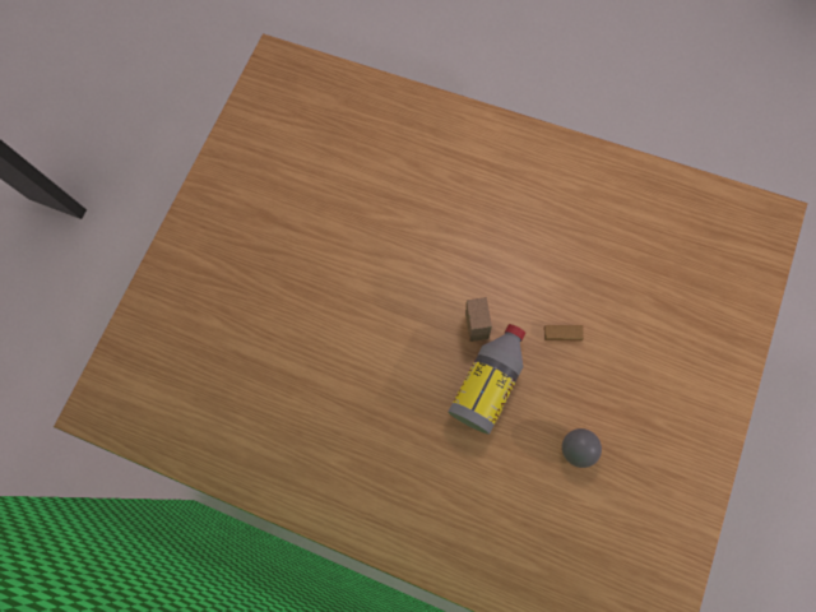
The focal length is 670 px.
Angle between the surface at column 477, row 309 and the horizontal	0°
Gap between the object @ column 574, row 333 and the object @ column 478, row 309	8.6 cm
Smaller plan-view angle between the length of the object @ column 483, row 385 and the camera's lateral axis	61°
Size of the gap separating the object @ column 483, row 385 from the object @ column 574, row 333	3.7 cm
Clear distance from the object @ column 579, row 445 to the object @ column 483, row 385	9.8 cm
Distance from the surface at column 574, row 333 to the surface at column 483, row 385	17.9 cm
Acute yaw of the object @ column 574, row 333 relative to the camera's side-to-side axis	1°
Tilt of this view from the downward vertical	17°
